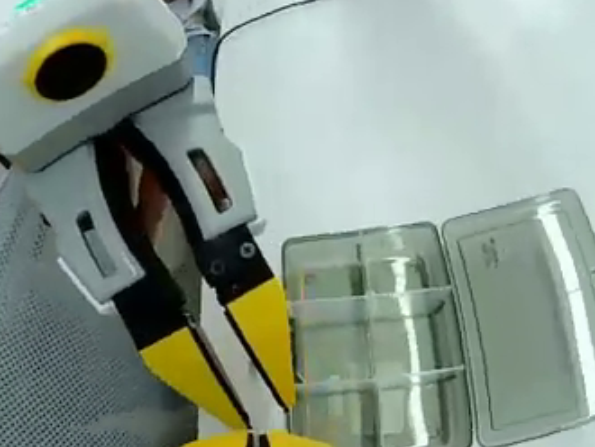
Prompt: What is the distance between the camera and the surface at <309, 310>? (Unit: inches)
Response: Depth: 10.1 inches.

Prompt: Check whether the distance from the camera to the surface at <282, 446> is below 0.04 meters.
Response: no

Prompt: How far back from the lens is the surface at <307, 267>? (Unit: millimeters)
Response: Its depth is about 308 millimeters.

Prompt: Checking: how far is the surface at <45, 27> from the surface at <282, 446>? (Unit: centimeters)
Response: I get 13.0 centimeters.

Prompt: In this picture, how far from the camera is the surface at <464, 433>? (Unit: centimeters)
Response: Roughly 20.0 centimeters from the viewpoint.

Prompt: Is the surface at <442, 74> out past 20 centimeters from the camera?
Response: yes

